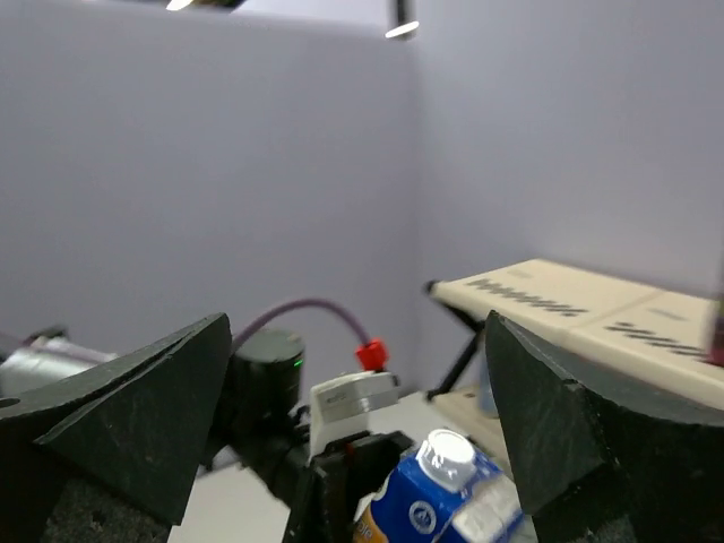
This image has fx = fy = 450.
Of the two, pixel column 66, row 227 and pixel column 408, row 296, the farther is pixel column 408, row 296.
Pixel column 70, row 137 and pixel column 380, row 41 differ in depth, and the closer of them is pixel column 70, row 137.
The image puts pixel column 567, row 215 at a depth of 77.1 cm.
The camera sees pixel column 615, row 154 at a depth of 68.8 cm.
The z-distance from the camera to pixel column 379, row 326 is 110.0 cm.
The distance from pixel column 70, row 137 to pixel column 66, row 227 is 14.1 cm.
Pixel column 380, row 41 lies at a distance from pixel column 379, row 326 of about 64.4 cm.
